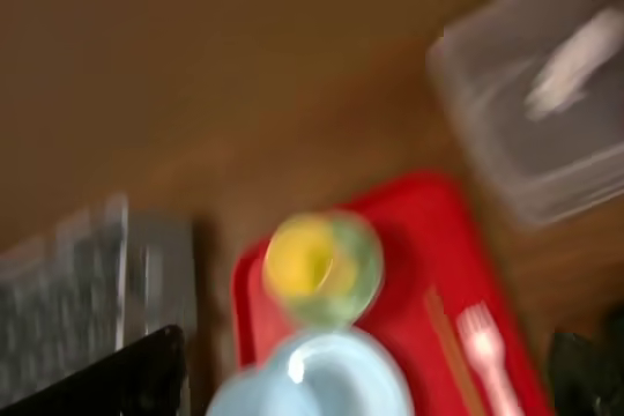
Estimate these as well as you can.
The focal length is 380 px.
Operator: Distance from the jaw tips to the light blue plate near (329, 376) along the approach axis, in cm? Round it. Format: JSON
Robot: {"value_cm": 22}
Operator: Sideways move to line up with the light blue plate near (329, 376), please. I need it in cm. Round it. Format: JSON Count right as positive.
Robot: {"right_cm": -4}
